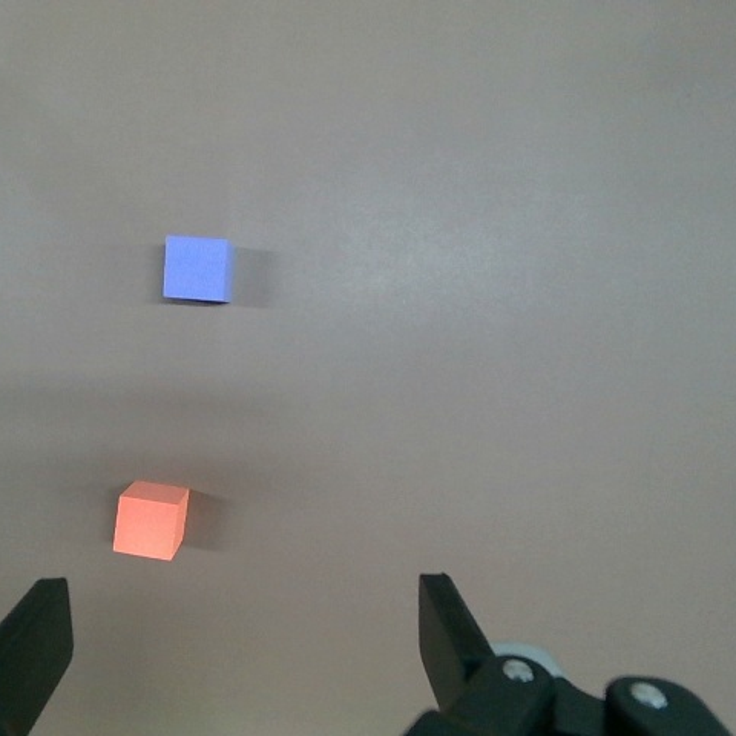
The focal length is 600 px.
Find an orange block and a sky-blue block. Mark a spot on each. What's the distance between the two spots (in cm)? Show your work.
Orange block: pixel (149, 529), depth ~ 60.7 cm
Sky-blue block: pixel (197, 261), depth ~ 57.8 cm
Difference across the image ~ 27.5 cm
Depth difference = 60.7 - 57.8 = 2.9 cm
Distance = sqrt(difference across the image**2 + depth difference**2) = sqrt(27.5**2 + 2.9**2) = 27.7 cm
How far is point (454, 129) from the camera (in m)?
0.608
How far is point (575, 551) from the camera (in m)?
0.652
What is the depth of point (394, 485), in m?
0.652
